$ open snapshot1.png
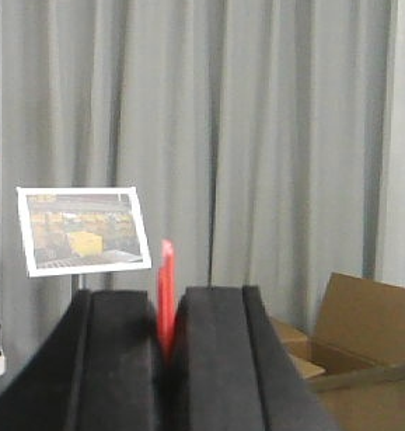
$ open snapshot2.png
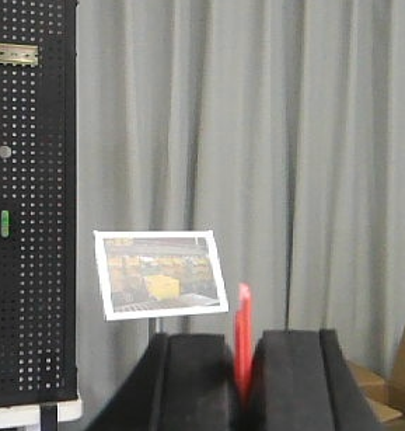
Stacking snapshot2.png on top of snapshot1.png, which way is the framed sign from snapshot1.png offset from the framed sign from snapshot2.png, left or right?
left
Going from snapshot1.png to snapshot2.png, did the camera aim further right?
no
